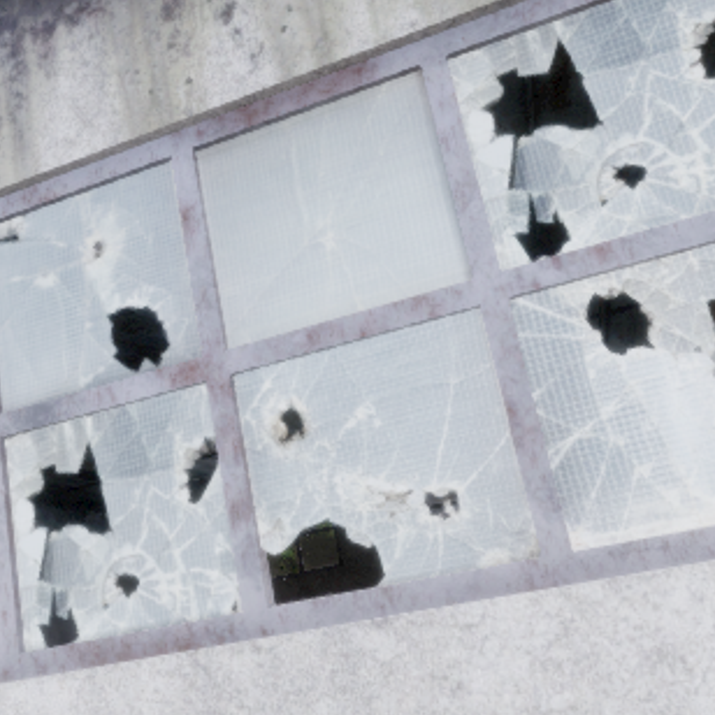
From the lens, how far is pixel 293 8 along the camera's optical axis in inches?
122

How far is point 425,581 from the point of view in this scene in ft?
8.35

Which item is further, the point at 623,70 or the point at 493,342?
the point at 623,70

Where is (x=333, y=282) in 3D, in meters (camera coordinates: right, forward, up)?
(-0.33, 9.90, 0.98)

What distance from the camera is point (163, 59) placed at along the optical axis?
3221 mm

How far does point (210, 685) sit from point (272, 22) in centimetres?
261

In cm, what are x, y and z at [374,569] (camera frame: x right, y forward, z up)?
(43, 1863, -542)

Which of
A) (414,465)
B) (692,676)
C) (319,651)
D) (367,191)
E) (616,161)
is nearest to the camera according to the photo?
(692,676)

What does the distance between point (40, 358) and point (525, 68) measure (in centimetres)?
772

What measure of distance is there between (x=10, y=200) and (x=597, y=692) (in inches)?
123

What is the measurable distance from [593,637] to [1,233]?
5.45 metres

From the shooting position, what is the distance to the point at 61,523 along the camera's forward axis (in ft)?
62.9

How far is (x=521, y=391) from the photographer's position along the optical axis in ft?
8.49

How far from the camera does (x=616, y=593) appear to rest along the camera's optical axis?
2.32 metres

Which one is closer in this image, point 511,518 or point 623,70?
point 623,70

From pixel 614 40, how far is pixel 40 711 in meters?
5.36

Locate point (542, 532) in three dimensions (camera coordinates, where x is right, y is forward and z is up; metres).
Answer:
(0.61, 2.48, -0.59)

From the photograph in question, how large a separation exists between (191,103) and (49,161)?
2.32ft

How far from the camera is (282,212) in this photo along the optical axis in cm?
707

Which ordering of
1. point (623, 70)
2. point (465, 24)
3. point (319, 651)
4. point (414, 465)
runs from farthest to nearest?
1. point (414, 465)
2. point (623, 70)
3. point (465, 24)
4. point (319, 651)

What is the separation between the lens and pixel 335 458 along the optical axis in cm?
1951

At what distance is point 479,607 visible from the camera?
242 cm

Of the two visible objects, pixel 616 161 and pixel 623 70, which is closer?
pixel 623 70
